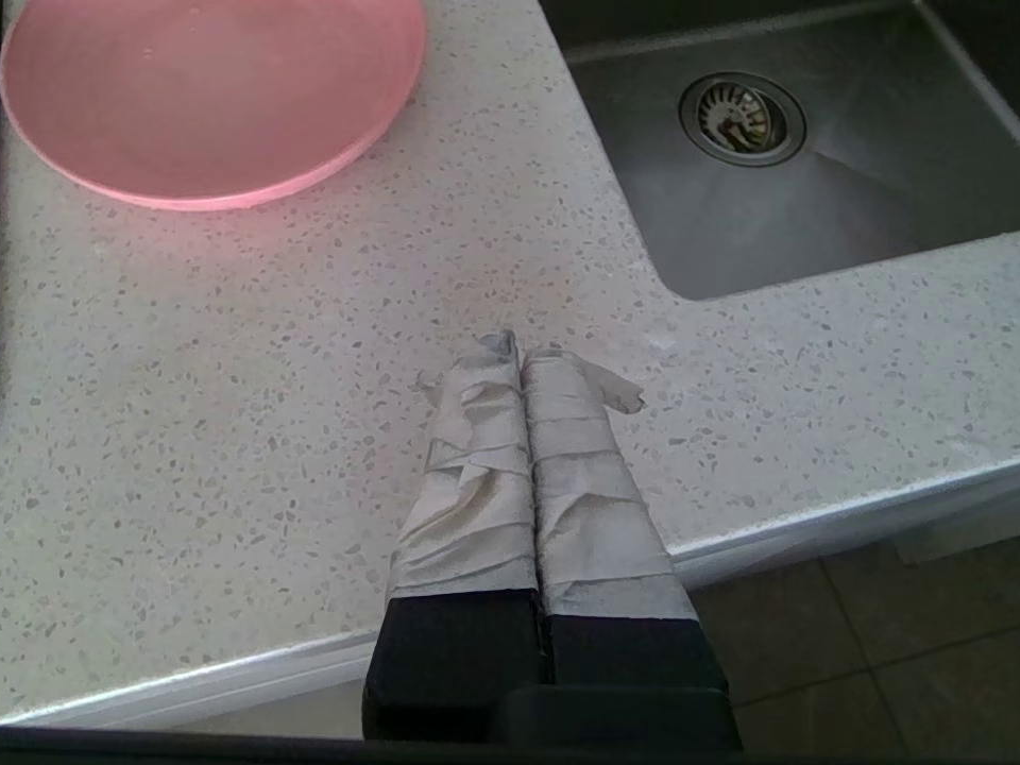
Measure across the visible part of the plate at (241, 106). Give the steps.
Real size ≈ 17.8 cm
Opposite edges: (3, 106), (404, 106)
Apparent size = 404 - 3 = 401 px
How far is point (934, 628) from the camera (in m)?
1.046
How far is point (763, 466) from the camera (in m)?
0.277
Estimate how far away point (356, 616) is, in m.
0.248
